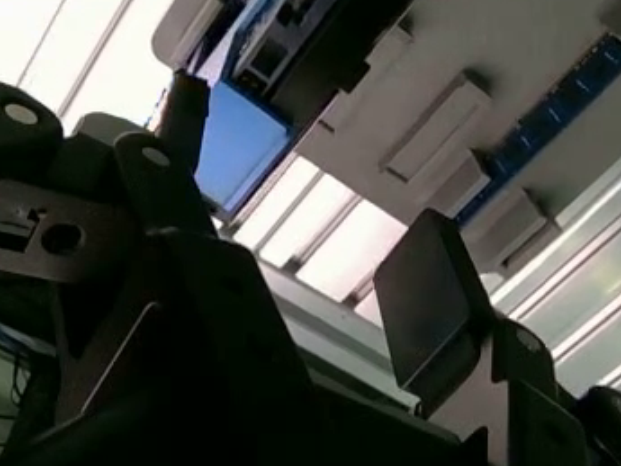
I'd like to know which is nearer the camera: pixel 427,63 or pixel 413,438. pixel 413,438
What's the range from the camera to pixel 308,450? I need it in inches. 2.8 inches
How far into the scene is pixel 553,166, counting from the camera? I need it in inches. 13.5 inches
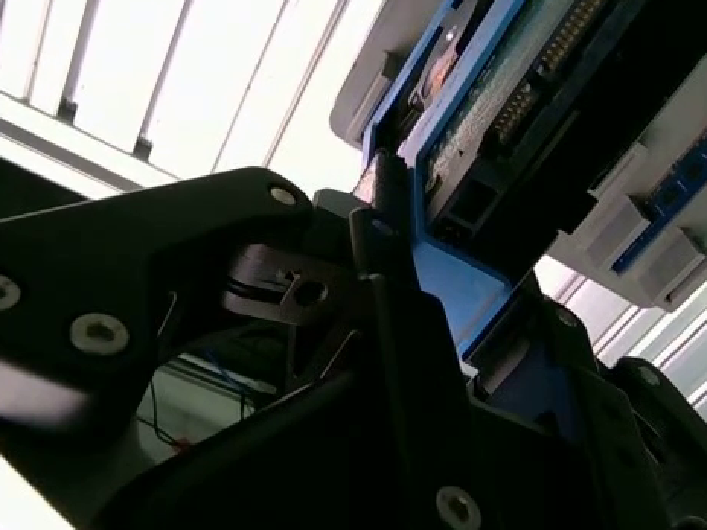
I'd like to know which is nearer the camera: pixel 328,98 or pixel 514,306. pixel 514,306
What's the range from the camera to pixel 142,344? I need it in inches. 2.8 inches
How far into the scene is pixel 165,338, counting from the camera? I need it in inches. 3.7 inches
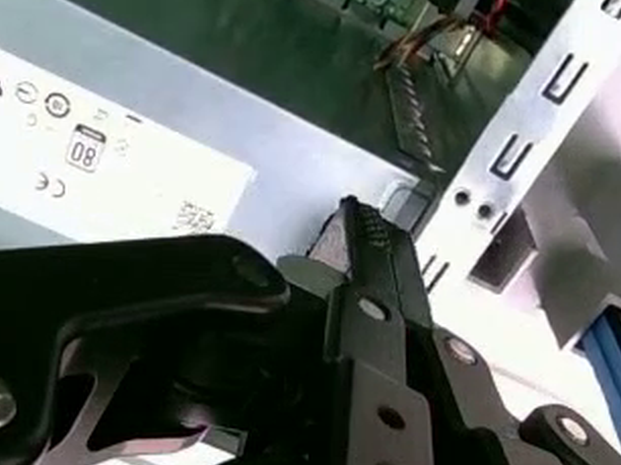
I'd like to know which is nearer the camera: pixel 183,167 or pixel 561,311. pixel 183,167
What's the range from the camera to pixel 11,325? I need it in inches. 3.3 inches
How far into the scene is pixel 583,120, counting from the camera? I need it in inches. 14.4 inches
